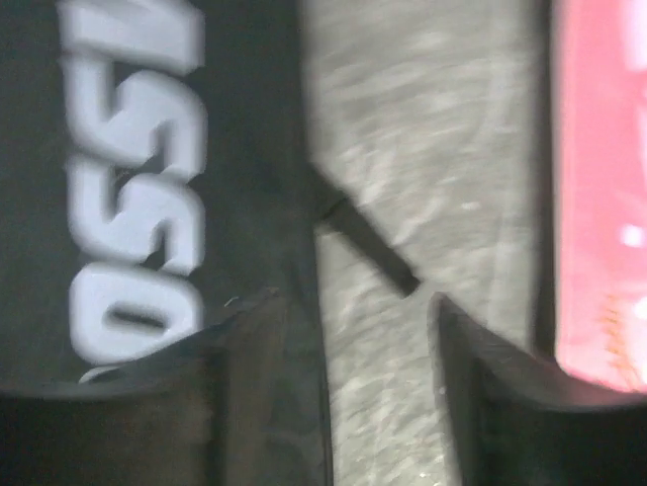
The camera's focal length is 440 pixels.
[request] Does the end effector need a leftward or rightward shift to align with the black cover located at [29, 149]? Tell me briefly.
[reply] Going by the photo, left.
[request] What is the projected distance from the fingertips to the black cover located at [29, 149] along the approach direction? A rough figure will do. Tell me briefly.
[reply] Around 57mm forward.
